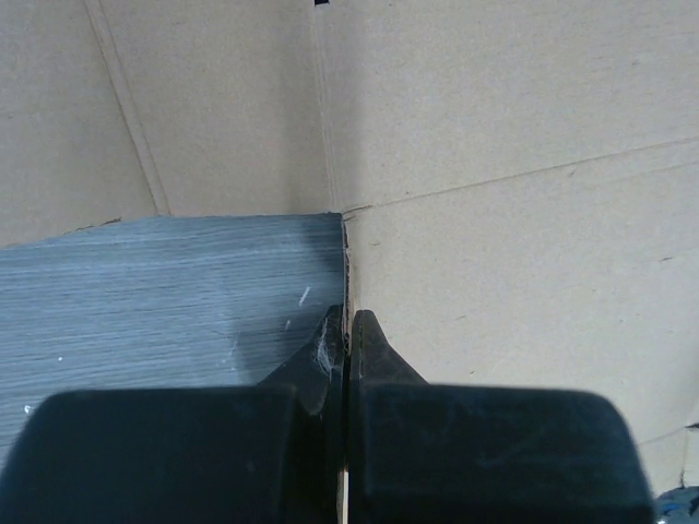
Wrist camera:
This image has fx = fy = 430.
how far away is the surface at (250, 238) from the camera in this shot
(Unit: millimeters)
172 millimeters, roughly.
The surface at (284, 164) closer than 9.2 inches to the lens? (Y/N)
Y
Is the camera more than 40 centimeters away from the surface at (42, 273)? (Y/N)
N
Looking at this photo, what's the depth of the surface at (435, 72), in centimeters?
It's 14.4 centimeters away.
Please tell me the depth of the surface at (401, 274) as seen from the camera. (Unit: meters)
Looks like 0.183 meters.
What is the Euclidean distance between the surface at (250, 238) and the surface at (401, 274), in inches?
That's roughly 2.5 inches.
